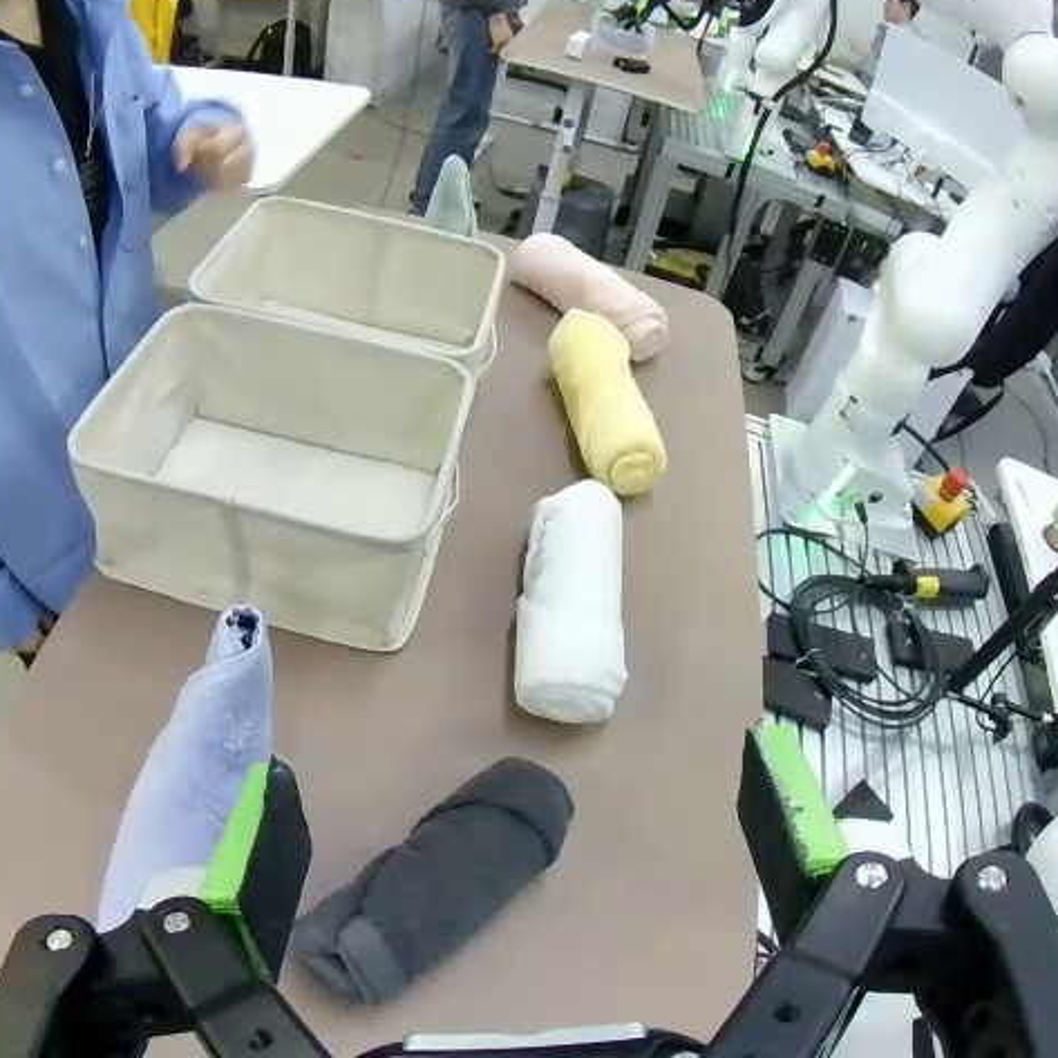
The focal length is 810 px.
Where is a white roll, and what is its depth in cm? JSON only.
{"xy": [569, 660], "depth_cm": 58.7}
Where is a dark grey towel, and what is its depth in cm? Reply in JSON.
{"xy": [426, 895], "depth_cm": 45.5}
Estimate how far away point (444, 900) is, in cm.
45.7
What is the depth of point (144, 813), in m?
0.43
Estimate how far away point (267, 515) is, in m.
0.55
